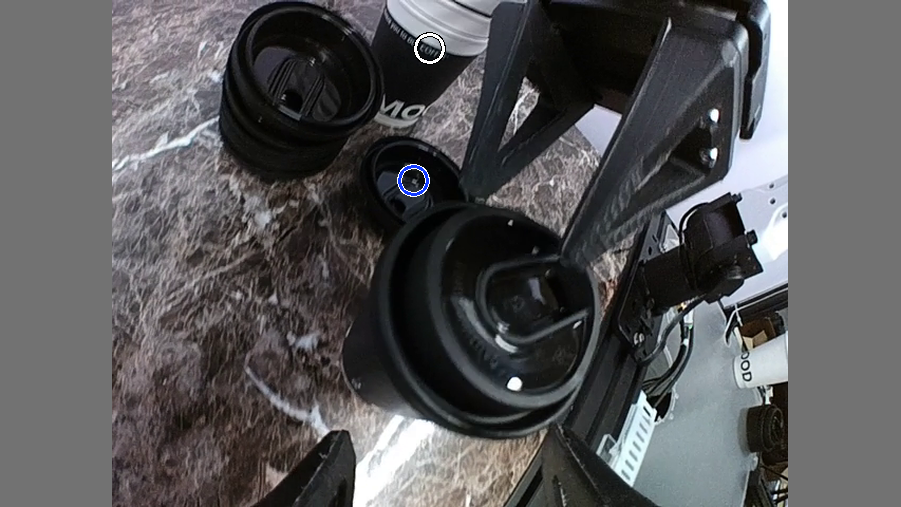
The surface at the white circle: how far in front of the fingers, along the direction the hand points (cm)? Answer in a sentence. The forward offset of the surface at the white circle from the gripper's fingertips along the tool axis is 18.4 centimetres.
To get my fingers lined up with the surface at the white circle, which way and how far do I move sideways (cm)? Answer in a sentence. In the left-right direction, the surface at the white circle is displaced from the claw by 1.1 centimetres to the left.
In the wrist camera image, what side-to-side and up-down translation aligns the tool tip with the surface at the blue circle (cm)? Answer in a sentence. In its own frame, the gripper should go toward the surface at the blue circle by 2.4 centimetres to the left and 2.9 centimetres up.
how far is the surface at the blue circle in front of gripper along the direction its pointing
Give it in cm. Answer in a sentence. Along where the gripper points, the separation between its tips and the surface at the blue circle is 20.7 centimetres.
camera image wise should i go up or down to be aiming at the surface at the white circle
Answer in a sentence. To face the surface at the white circle head-on, the arm should shift in its camera frame up.
